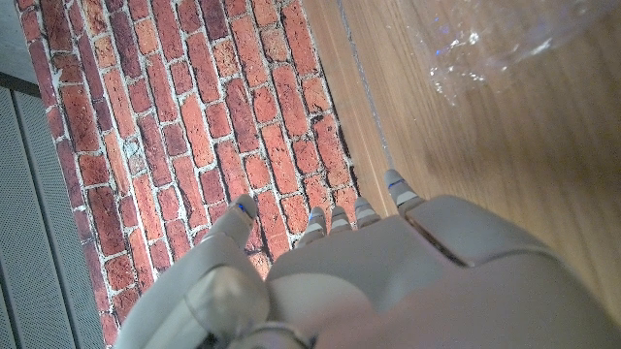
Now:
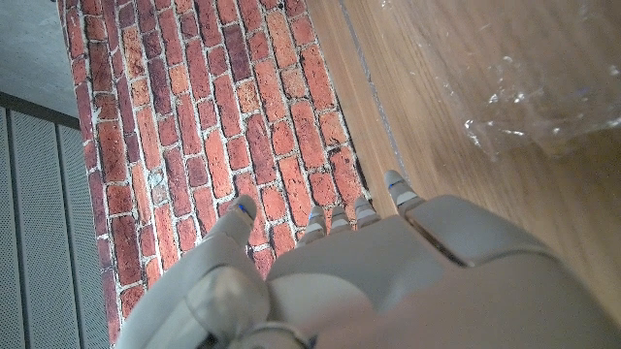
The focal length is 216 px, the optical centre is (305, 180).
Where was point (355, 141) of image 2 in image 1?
[338, 108]
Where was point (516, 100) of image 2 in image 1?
[473, 42]
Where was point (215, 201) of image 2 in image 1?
[197, 170]
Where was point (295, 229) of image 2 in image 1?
[279, 196]
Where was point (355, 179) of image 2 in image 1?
[338, 147]
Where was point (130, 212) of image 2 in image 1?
[107, 183]
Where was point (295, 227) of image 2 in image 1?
[279, 194]
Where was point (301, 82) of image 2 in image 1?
[282, 44]
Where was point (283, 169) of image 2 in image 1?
[266, 137]
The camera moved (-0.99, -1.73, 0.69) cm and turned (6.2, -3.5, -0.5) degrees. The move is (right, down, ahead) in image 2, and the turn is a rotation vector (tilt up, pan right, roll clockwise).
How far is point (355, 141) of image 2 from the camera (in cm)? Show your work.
In image 1: (338, 108)
Lens distortion: small
With the camera's turn undone = (338, 108) rotated by (-6.2, 3.5, 0.5) degrees = (351, 133)
Shift in y = 133 − 141 = -8 px, too small to triangulate
Depth by eye ≈ 53.6 cm
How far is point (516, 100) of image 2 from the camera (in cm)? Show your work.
In image 1: (473, 42)
Lens distortion: small, but non-square pixels can throw off triangulation
Depth by eye ≈ 11.2 cm
